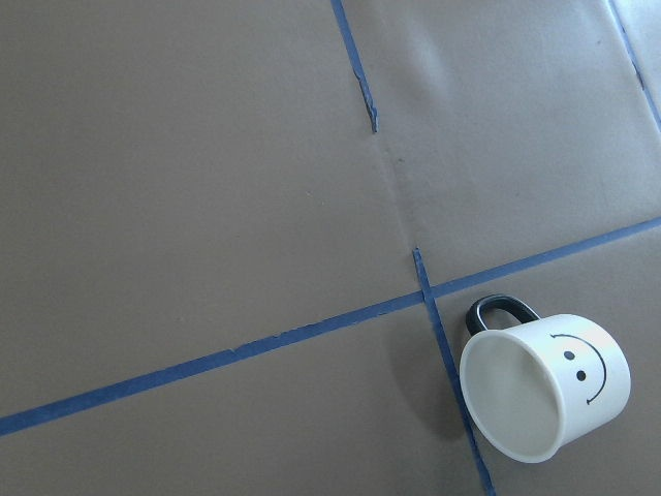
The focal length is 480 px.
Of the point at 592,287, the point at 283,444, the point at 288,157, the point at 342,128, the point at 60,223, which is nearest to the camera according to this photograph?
the point at 60,223

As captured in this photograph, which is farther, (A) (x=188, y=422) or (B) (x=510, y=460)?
(B) (x=510, y=460)

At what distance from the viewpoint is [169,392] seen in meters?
0.306

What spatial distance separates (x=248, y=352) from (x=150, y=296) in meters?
0.075

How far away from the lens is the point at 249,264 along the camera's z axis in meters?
0.344

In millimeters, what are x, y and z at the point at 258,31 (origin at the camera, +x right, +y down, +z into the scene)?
(-58, -177, 389)

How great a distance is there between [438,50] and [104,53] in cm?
29.7

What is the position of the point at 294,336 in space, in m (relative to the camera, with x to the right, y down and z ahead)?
(-0.026, 0.062, 0.344)

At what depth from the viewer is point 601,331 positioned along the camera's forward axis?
1.167ft

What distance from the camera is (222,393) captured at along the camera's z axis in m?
0.318

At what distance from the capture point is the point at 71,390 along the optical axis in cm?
28.5

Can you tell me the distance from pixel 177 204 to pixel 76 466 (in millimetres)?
172

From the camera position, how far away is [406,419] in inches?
14.37

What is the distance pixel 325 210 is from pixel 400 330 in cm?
11.2

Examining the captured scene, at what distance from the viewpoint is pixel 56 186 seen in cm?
30.6

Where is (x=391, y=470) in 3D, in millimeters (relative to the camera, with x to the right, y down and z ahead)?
(45, 162, 351)

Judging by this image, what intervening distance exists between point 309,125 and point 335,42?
0.087m

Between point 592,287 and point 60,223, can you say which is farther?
point 592,287

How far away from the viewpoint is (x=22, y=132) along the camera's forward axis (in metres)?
0.305

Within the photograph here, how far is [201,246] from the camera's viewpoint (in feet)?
1.095

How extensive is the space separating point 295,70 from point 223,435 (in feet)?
0.931

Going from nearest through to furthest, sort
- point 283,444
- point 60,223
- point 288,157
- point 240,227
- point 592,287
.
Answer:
1. point 60,223
2. point 283,444
3. point 240,227
4. point 288,157
5. point 592,287

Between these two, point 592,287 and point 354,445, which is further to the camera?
point 592,287
